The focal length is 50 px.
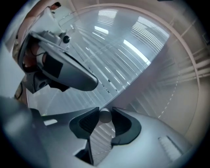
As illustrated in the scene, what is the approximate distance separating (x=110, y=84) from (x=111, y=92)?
2.4 cm

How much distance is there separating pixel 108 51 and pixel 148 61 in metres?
0.154

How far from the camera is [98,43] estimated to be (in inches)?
7.26

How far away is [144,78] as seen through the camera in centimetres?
11.0

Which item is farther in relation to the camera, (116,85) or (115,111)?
(116,85)

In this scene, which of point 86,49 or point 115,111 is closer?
point 115,111

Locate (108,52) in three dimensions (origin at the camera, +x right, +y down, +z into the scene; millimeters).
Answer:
(13, -117, 170)

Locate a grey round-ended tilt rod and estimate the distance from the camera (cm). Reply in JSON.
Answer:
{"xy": [105, 117], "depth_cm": 10.5}

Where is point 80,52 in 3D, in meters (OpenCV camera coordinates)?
(-0.109, -0.135, 0.184)

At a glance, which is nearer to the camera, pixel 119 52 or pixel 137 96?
pixel 137 96

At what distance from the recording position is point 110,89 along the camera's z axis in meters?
0.146

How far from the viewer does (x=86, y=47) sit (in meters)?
0.188

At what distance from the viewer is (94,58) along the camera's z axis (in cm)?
17.1

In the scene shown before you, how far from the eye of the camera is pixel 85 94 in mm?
152

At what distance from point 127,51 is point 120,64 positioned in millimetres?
70

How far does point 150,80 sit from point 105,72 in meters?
0.141

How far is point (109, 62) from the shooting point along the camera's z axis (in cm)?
16.2

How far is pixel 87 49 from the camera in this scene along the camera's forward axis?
0.184m
